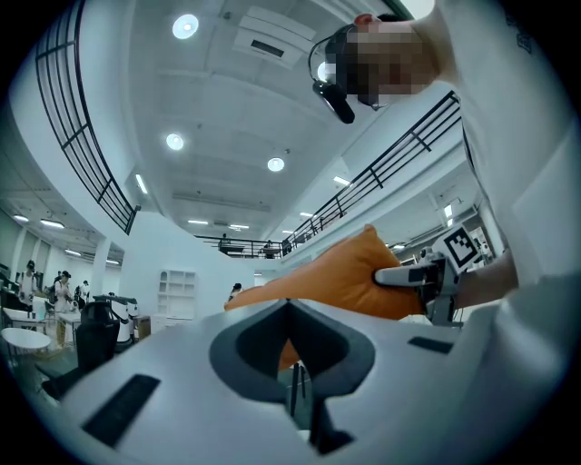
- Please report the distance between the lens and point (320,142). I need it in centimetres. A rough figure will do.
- Roughly 433cm.
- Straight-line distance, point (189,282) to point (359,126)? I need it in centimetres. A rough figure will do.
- They're about 632cm apart.
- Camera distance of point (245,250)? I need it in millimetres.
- The camera is 6588mm from point (245,250).
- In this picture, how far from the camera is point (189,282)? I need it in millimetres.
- I'd estimate 2997mm.
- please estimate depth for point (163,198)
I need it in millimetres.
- Roughly 4826mm from the viewpoint.
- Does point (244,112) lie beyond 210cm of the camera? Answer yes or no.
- yes
